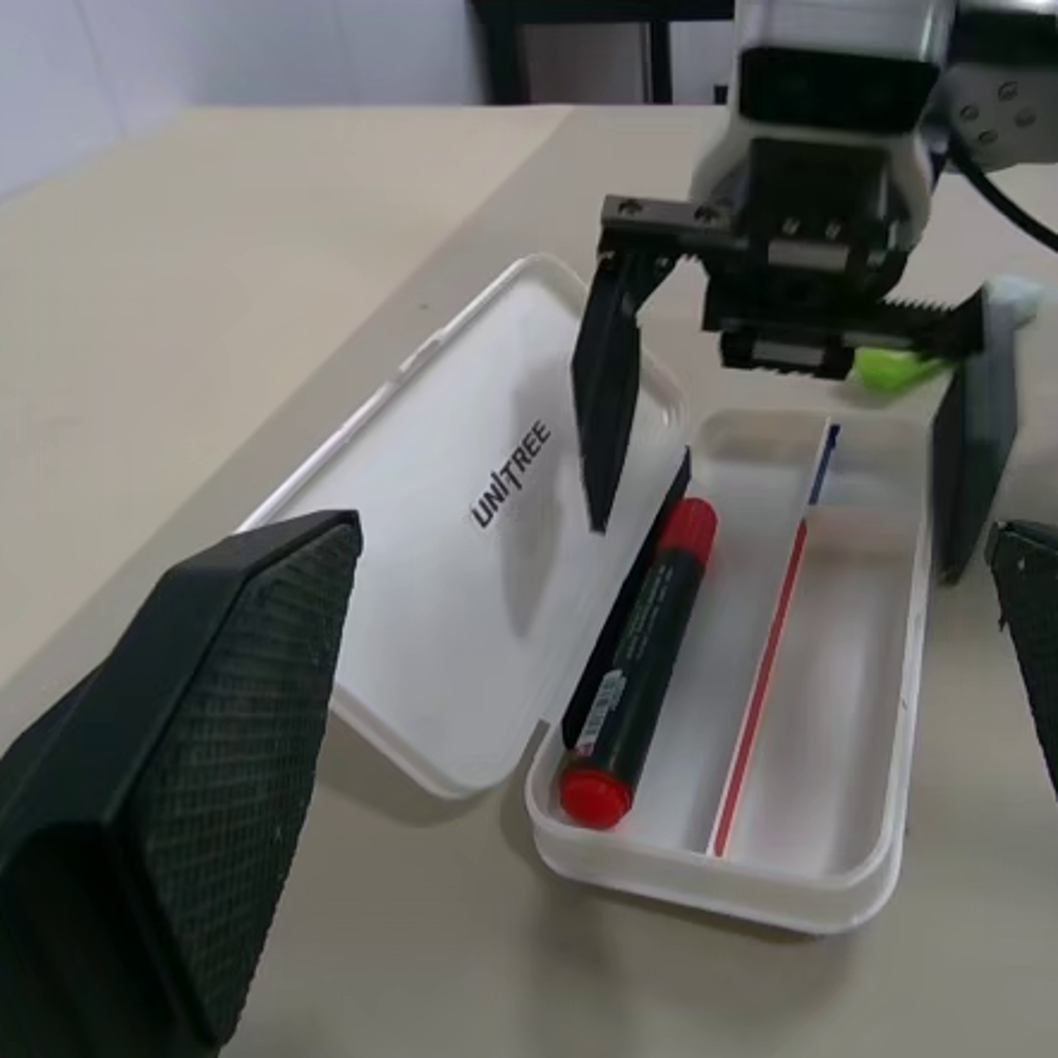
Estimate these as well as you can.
Q1. How wide is the red marker @ 637,671, for grasping purposes? Reply in plain English.
A1. Maybe 1.6 cm.

Q2. Guess how far the open pencil case @ 836,865 is from the lens. Reply in plain English.
A2. The open pencil case @ 836,865 sits about 21.1 cm away.

Q3. Estimate, in the real 3D scene, the distance from the red marker @ 637,671 to the open pencil case @ 836,865. Reply in plain English.
A3. Close to 6.6 cm.

